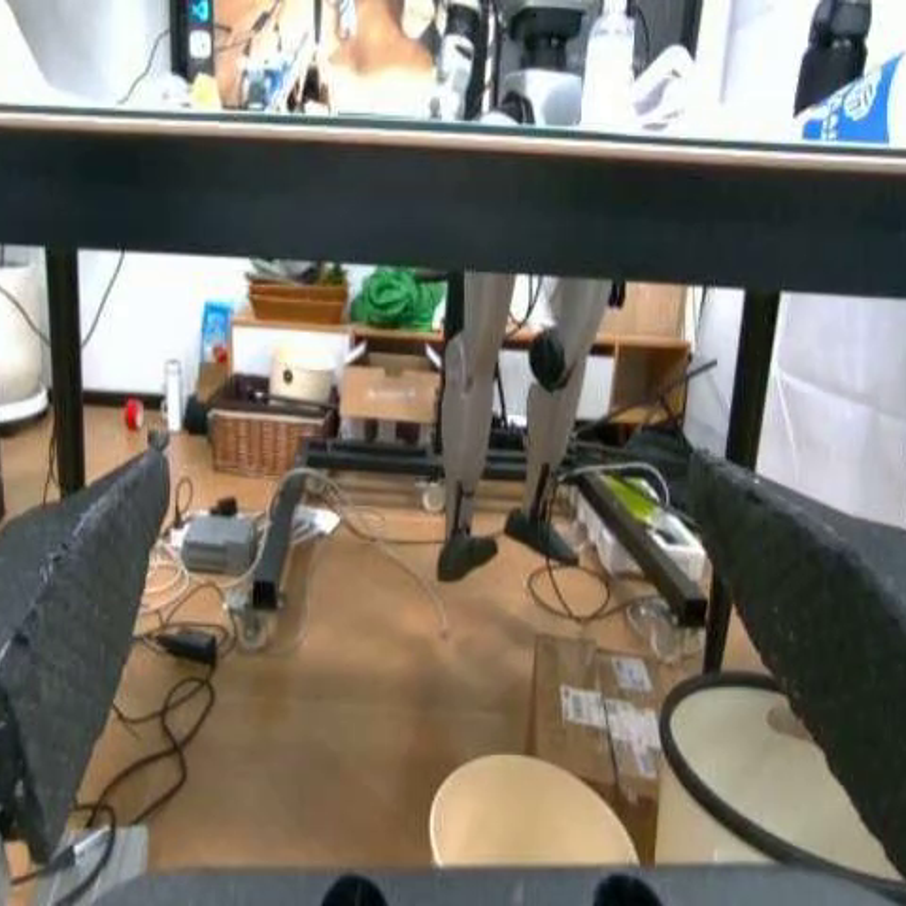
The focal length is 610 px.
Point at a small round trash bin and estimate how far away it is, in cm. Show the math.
Location: (506, 810)
Opposite edges: (431, 810), (610, 810)
Size in pixels = 610 - 431 = 179 px
True size ≈ 20.7 cm
Distance from the camera = focal length · true size / size in pixels = 610 · 20.7 / 179 = 70.5 cm
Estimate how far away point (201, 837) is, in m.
0.975
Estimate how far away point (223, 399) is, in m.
2.246
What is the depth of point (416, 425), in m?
2.155
